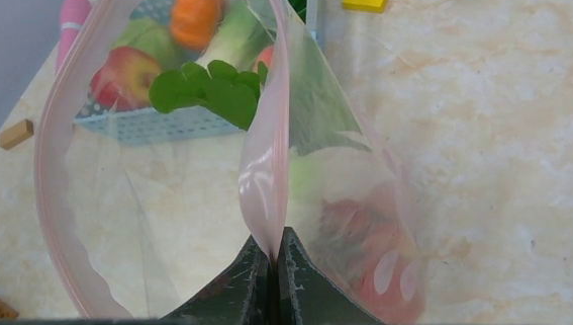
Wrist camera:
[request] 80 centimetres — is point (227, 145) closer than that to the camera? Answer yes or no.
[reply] yes
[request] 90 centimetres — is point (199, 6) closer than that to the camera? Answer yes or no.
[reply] yes
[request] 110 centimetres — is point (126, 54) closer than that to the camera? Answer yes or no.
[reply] yes
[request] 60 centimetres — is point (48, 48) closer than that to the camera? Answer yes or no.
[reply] no
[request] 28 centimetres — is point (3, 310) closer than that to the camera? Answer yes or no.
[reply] no
